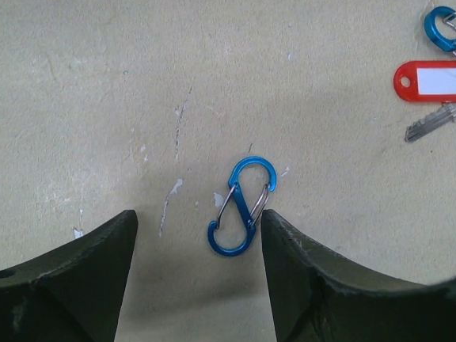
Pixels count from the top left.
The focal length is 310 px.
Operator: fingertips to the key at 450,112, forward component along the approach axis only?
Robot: ~49 mm.
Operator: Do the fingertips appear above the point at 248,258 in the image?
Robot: Yes.
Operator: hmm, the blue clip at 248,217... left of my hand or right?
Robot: Right.
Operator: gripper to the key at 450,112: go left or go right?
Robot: Right.
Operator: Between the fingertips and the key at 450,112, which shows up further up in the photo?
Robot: The key at 450,112.
